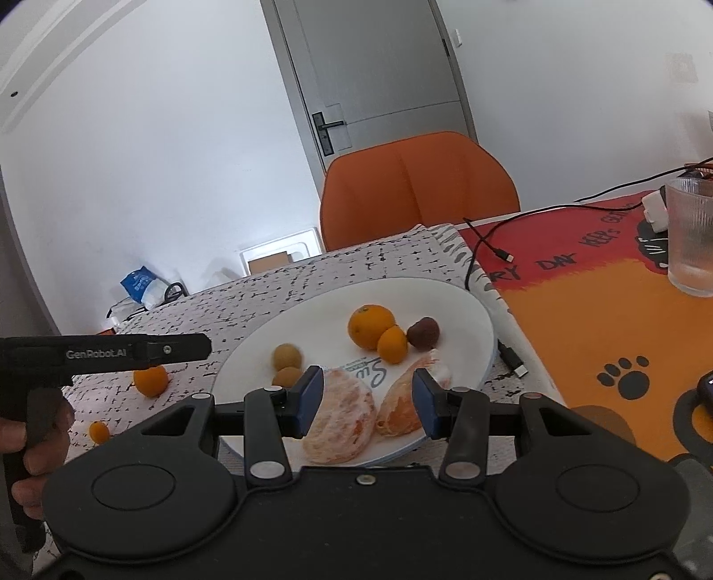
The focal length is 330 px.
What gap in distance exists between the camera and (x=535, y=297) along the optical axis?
0.288 meters

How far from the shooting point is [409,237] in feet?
1.709

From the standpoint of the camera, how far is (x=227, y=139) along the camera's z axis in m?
1.538

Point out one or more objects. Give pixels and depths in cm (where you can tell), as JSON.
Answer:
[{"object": "tiny orange fruit", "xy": [99, 432], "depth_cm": 23.3}, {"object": "dark plum-like fruit", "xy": [424, 333], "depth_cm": 24.1}, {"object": "USB plug", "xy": [513, 359], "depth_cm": 20.9}, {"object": "white plate", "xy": [473, 308], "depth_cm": 22.8}, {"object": "ribbed glass", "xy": [691, 237]}, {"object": "small orange fruit", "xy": [392, 345], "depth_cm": 24.1}]

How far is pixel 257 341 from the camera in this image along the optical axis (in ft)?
0.913

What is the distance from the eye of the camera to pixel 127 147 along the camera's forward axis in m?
1.493

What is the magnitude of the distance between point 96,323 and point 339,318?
269.6 centimetres

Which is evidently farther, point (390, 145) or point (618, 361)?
point (390, 145)

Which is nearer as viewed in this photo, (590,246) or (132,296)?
(590,246)

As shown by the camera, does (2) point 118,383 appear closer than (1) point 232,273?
Yes

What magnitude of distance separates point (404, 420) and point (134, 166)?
2161 mm

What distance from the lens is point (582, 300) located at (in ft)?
0.854

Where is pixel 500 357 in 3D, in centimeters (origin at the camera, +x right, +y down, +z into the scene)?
(9.6, 4.5, 22.1)

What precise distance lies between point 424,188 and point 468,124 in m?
1.039

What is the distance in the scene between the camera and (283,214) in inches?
67.84

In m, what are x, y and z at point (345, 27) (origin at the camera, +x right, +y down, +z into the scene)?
(-0.109, -1.359, 1.293)

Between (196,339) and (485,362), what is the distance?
168 millimetres

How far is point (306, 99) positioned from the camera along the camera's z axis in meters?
1.462
